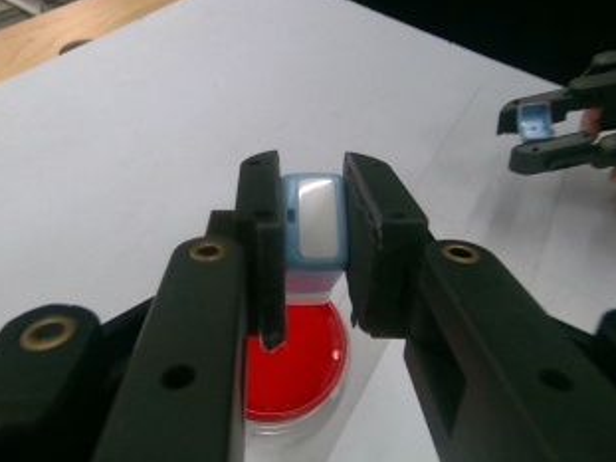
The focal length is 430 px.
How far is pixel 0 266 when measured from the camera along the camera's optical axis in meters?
0.215

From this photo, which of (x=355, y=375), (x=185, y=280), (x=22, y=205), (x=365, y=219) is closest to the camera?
(x=185, y=280)

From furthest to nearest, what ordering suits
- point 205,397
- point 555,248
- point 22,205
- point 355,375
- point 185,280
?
point 555,248
point 22,205
point 355,375
point 185,280
point 205,397

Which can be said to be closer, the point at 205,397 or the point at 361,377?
the point at 205,397

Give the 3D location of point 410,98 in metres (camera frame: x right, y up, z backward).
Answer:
(0.089, 0.116, -0.381)

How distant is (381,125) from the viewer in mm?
349

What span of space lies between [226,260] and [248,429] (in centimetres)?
14.4

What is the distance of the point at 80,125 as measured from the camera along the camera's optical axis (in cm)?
28.7

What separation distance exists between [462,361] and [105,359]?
0.178 ft

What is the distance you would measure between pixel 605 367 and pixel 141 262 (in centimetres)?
21.5

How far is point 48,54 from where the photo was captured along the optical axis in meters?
0.358

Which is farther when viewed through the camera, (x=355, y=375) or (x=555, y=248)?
(x=555, y=248)

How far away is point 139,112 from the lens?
307 millimetres

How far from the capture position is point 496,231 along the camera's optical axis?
298 millimetres

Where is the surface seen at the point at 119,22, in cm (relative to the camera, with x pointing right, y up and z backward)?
(-18.3, 20.2, -40.3)

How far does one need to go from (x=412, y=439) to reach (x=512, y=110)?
0.201 m

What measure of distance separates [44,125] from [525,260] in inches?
13.09

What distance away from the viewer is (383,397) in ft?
0.699

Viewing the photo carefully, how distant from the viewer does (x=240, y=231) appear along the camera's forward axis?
0.287 feet

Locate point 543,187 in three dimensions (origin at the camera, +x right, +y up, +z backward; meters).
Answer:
(0.178, 0.033, -0.336)

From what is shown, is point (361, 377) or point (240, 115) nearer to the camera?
point (361, 377)

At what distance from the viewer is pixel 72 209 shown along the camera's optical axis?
0.805 feet

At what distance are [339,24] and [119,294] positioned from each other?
35.7cm
